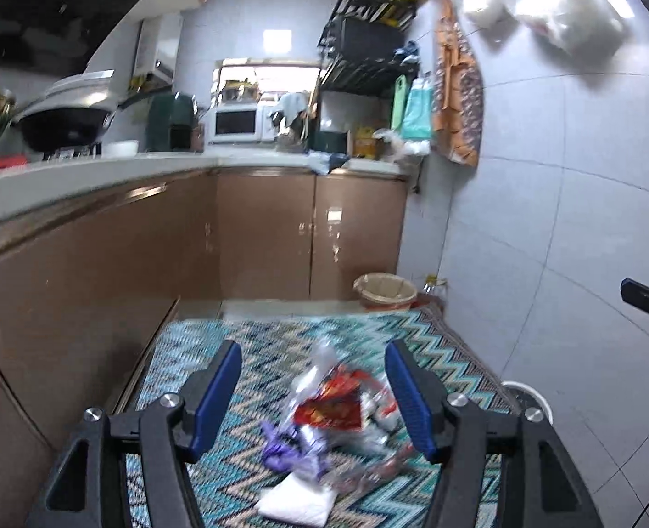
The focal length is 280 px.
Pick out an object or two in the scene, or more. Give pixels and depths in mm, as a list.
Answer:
- red snack wrapper (334,409): 302 mm
- white-rimmed bin (529,400): 609 mm
- white tissue (295,503): 210 mm
- zigzag rug (235,503): 211 mm
- purple wrapper (283,450): 264 mm

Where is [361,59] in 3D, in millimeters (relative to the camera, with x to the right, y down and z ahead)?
(178, -939, 1039)

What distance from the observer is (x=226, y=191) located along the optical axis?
119.1cm

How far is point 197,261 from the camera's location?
3.006 ft

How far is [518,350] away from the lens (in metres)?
0.753

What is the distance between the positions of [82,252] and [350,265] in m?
1.227

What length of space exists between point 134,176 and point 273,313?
109.8cm

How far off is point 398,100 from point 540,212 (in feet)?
2.616

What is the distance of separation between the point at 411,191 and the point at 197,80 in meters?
1.498

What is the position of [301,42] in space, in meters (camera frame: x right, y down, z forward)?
(-0.135, -1.479, 1.452)

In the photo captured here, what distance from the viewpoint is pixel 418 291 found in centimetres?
123.2

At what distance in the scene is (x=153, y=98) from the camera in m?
0.988

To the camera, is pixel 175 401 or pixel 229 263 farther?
pixel 229 263

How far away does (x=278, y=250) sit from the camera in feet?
4.366

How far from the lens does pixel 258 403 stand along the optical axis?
361 millimetres

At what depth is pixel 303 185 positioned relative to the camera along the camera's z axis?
4.057 ft

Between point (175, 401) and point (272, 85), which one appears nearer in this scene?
point (175, 401)

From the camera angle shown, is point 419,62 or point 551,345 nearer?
point 551,345
